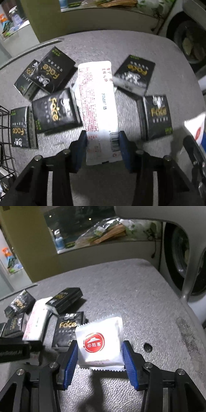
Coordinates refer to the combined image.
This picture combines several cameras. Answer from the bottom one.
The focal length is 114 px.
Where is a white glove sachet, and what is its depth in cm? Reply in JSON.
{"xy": [100, 342], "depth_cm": 10.7}
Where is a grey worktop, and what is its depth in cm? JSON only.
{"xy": [136, 300], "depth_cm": 18.7}
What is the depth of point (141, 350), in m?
0.133
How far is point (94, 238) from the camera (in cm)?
64.6
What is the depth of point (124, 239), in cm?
61.9
